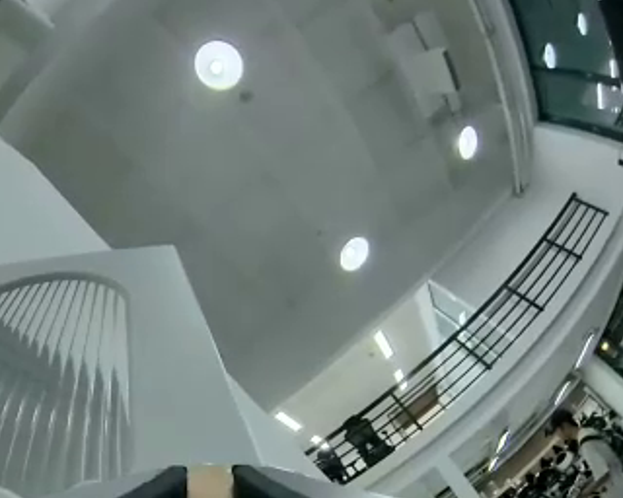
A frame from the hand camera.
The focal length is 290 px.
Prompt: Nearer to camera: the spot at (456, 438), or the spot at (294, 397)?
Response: the spot at (456, 438)

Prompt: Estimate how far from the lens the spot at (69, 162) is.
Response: 3.43 metres

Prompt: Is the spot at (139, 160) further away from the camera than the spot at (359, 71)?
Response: no

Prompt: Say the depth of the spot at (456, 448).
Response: 3.53 metres

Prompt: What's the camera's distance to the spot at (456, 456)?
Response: 3.82 metres

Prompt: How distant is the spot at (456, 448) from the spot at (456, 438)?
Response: 0.13 metres

